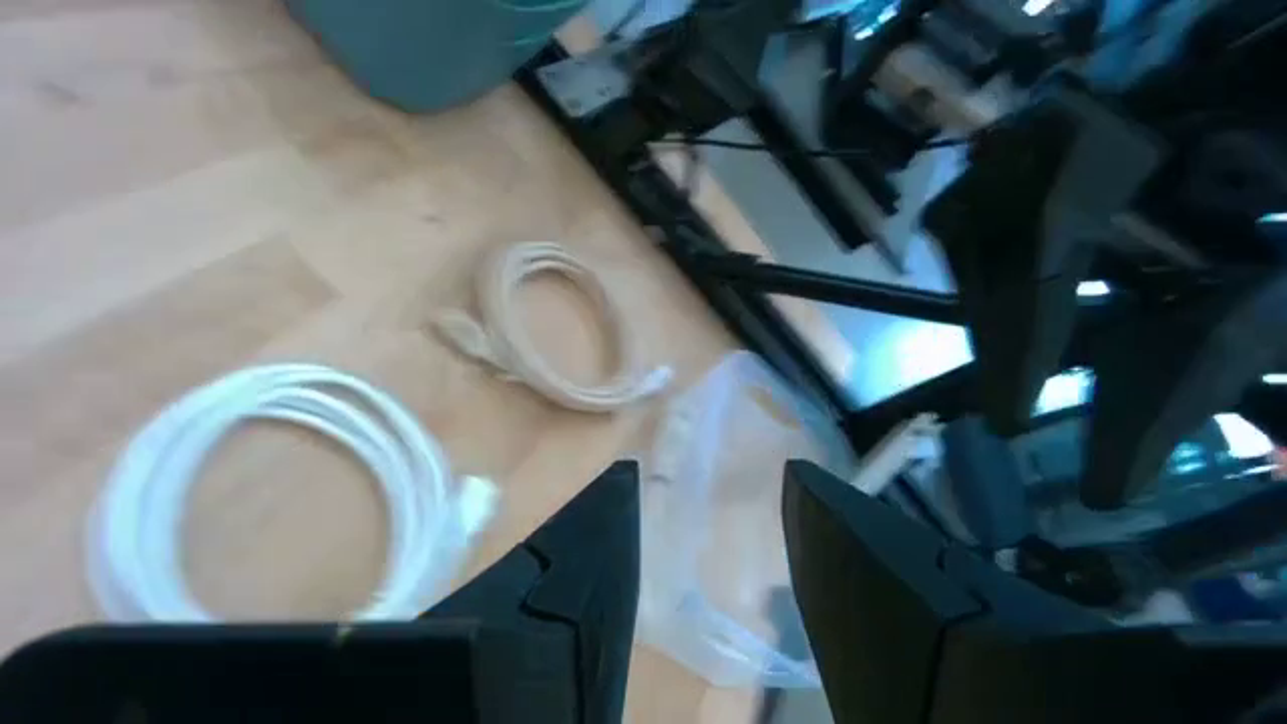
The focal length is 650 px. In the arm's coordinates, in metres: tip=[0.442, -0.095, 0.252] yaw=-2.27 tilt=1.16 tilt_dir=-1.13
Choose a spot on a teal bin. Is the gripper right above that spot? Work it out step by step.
Teal bin: at (427, 51)
Where the gripper would land: (239, 691)
Offset right in the image ≈ -0.036 m (measured parallel to the ground, though from here the point appears right of the landing spot)
Offset up in the image ≈ 0.353 m
Image right, in the arm's axes = (cos(yaw), sin(yaw)) = (cos(-2.27), sin(-2.27)) = (-0.644, -0.765)
Image up, in the arm's axes = (-sin(yaw), cos(yaw)) = (0.765, -0.644)
Move = offset right × image right + offset up × image up = -0.036 × (-0.644, -0.765) + 0.353 × (0.765, -0.644) = (0.293, -0.200) m
New position = tip + move = (0.442, -0.095) + (0.293, -0.200) = (0.735, -0.295) m
Distance to move = √(0.293² + (-0.200)²) = 0.355 m
Lined up (within 0.02 m)? 0.355 ≥ 0.02, so no
